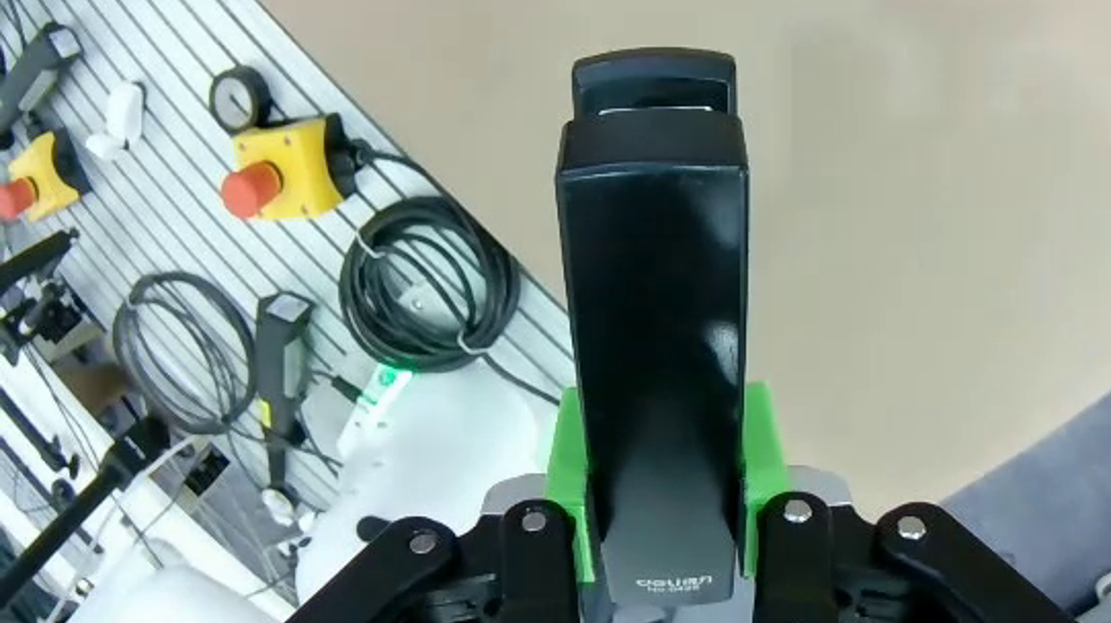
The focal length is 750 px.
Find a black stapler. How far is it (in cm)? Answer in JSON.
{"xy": [650, 351], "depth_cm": 10.7}
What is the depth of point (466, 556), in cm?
9.9
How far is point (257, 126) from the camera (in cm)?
56.6
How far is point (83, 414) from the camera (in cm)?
68.1
